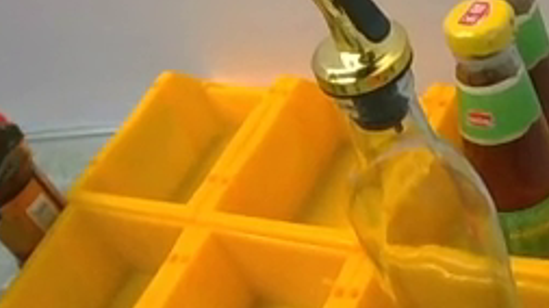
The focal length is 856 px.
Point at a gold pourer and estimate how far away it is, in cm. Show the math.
Position in the image: (429, 245)
Opposite edges: (353, 221), (471, 165)
Span in pixels = √((471 - 353)² + (221 - 165)²) = 131 px
Real span ≈ 5.4 cm
Depth = focal length · real span / span in pixels = 856 · 5.4 / 131 = 35.3 cm
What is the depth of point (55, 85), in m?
0.77
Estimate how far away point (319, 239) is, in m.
0.50
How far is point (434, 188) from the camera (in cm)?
33.1
